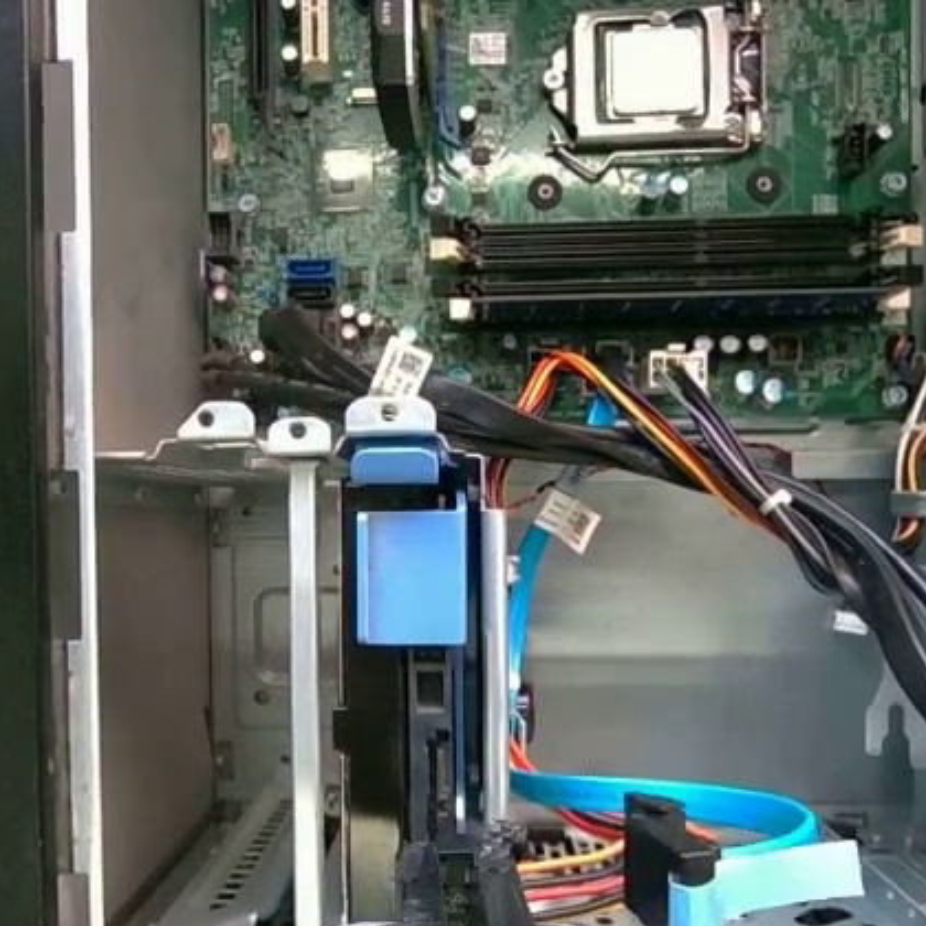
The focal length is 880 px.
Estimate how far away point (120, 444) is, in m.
0.229
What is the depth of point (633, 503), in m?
0.320
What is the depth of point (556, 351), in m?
0.277
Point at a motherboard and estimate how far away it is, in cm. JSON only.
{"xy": [647, 188], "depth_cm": 29.5}
